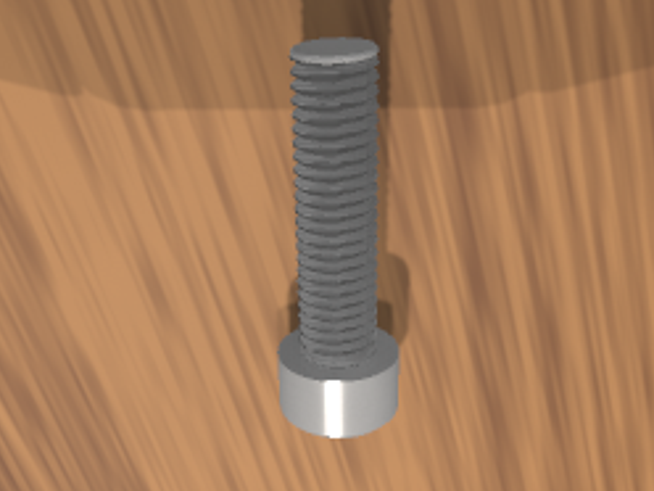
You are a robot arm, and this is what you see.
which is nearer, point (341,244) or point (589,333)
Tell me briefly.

Between point (341,244) and point (589,333), the lens is nearest to point (341,244).

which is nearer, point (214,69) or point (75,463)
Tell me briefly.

Between point (214,69) and point (75,463), the lens is nearest to point (214,69).

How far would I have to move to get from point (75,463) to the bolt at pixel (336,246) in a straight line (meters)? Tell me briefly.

The 3D distance between point (75,463) and the bolt at pixel (336,246) comes to 0.111 metres.

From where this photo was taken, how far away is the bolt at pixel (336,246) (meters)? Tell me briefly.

In camera coordinates, the bolt at pixel (336,246) has a depth of 0.215 metres.

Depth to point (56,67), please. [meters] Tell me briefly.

The z-distance from the camera to point (56,67) is 0.219 metres.

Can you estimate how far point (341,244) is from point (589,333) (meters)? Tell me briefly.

The 3D distance between point (589,333) and point (341,244) comes to 0.083 metres.

